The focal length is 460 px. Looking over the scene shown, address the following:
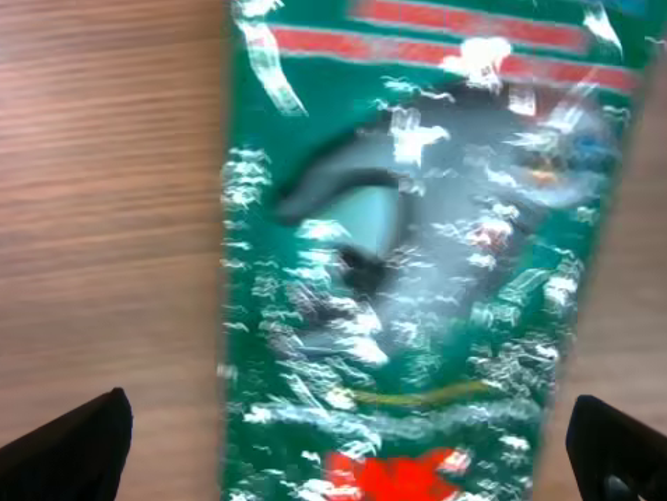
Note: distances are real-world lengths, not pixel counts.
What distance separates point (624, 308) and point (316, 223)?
13.6cm

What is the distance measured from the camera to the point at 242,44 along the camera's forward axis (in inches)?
5.14

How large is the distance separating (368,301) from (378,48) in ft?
0.26

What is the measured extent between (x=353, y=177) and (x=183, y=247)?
6.6 centimetres

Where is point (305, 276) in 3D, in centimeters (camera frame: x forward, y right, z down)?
(15.0, -0.9, 0.8)

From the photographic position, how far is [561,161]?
0.470 ft

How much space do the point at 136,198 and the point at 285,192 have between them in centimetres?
5.4

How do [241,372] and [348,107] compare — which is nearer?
[348,107]

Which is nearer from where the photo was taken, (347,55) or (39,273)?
(347,55)

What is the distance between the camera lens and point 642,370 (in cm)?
19.5

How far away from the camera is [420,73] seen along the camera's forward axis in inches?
5.26

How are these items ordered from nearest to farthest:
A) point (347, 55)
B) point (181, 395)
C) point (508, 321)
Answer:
point (347, 55), point (508, 321), point (181, 395)

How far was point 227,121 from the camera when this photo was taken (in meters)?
0.15

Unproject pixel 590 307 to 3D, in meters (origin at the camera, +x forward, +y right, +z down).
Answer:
(0.182, 0.106, 0.023)

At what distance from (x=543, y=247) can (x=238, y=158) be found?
0.10m

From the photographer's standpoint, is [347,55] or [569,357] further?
[569,357]

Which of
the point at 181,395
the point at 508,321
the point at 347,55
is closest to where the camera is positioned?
the point at 347,55

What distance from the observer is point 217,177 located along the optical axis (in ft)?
0.51

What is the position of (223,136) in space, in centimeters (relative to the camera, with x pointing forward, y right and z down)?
(15.1, -3.6, -3.8)

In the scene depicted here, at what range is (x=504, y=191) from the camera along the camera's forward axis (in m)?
0.14

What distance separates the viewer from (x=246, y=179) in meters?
0.14

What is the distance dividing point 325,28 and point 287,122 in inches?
1.12

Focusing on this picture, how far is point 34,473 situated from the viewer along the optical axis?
68mm
